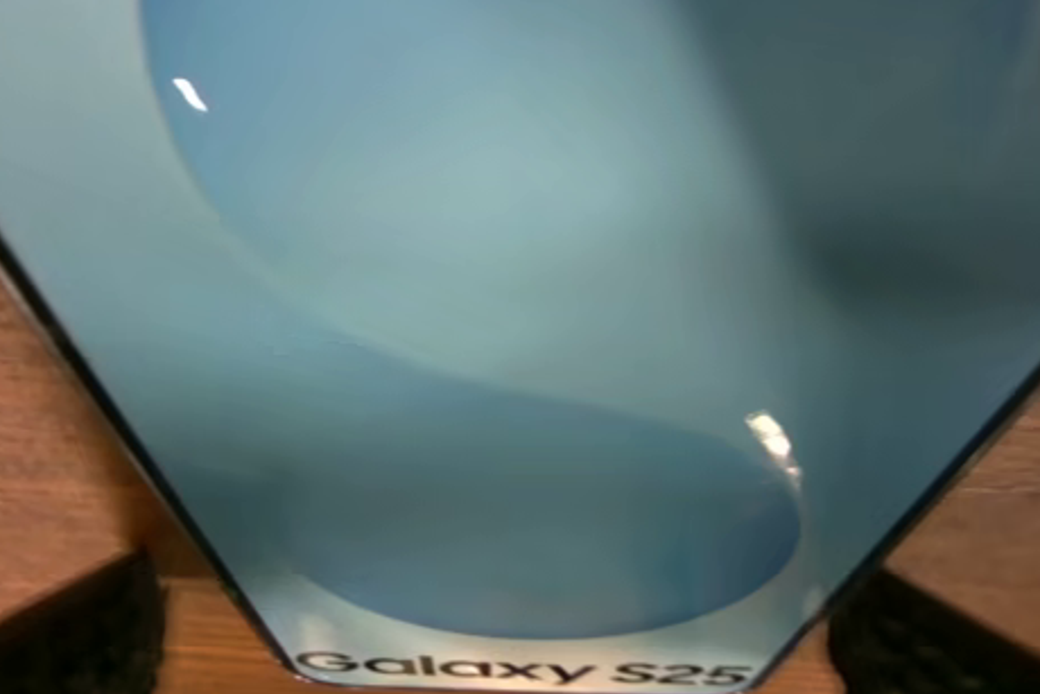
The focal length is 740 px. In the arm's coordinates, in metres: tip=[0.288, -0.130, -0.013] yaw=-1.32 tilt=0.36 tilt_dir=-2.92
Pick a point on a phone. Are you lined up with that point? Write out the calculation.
Phone: pixel (561, 247)
Where the gripper would land: (502, 591)
Gap right in the picture ≈ 0.004 m
Gap up in the picture ≈ 0.060 m
Picture right, in the arm's axes = (cos(yaw), sin(yaw)) = (cos(-1.32), sin(-1.32)) = (0.248, -0.969)
Picture up, in the arm's axes = (-sin(yaw), cos(yaw)) = (0.969, 0.248)
Move = gap right * picture right + gap up * picture up = 0.004 * (0.248, -0.969) + 0.060 * (0.969, 0.248) = (0.059, 0.011) m
Goal = tip + move = (0.288, -0.130) + (0.059, 0.011) = (0.347, -0.119) m
Length of the move = sqrt(0.059^2 + 0.011^2) = 0.060 m
Lined up (within 0.02 m)? 0.060 >= 0.02, so no
